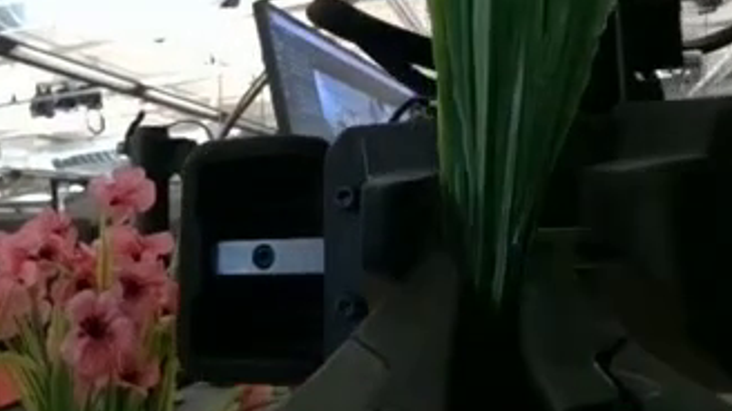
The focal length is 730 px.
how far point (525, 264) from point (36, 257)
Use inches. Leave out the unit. 14.2
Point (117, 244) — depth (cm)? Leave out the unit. 35.0
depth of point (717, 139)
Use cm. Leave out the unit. 13.9
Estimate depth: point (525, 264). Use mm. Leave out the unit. 97
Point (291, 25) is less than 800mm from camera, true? no
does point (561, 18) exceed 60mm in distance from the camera yes
